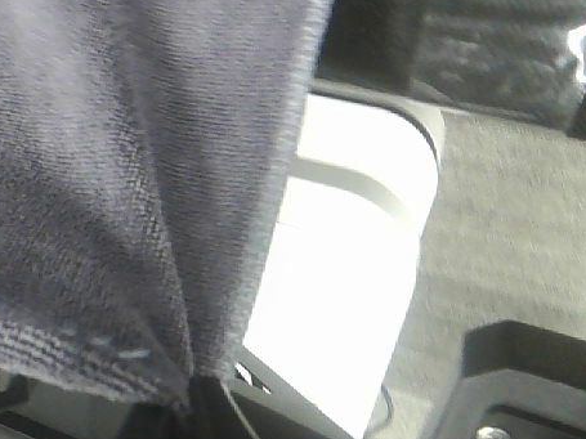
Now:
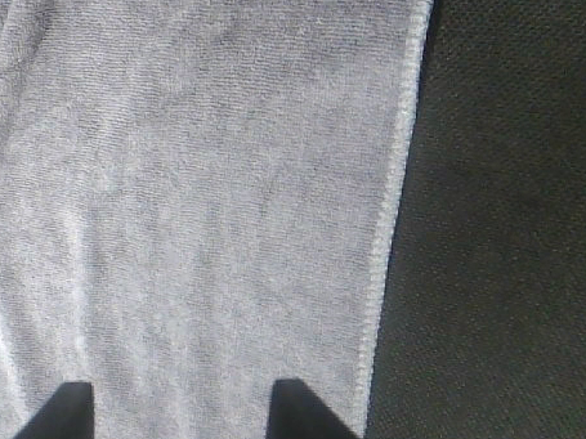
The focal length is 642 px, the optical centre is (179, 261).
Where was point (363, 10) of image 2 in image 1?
out of view
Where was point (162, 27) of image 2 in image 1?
out of view
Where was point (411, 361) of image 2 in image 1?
out of view
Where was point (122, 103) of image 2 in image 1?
out of view
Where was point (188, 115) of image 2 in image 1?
out of view
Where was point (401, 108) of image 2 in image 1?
out of view
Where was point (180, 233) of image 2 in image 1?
out of view
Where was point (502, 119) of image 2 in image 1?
out of view
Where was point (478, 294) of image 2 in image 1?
out of view
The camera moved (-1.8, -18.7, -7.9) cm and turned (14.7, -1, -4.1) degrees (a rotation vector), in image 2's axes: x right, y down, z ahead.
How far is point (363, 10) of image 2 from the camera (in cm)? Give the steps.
Match in image 1: out of view, so can't triangulate
Estimated depth ≈ 21.5 cm
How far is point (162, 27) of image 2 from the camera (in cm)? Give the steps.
Match in image 1: out of view, so can't triangulate
Estimated depth ≈ 24.7 cm
